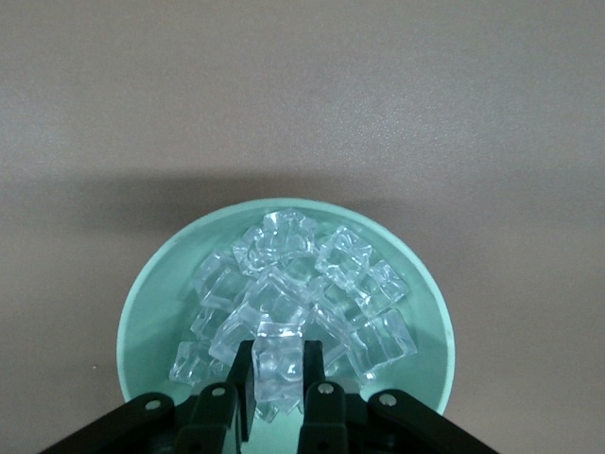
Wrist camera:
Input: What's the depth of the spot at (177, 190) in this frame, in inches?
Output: Approx. 7 in
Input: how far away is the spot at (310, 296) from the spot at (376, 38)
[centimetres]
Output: Approx. 13 cm
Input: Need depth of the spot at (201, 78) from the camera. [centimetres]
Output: Approx. 18 cm
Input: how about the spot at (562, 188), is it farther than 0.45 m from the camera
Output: No
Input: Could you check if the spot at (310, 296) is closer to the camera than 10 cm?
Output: No
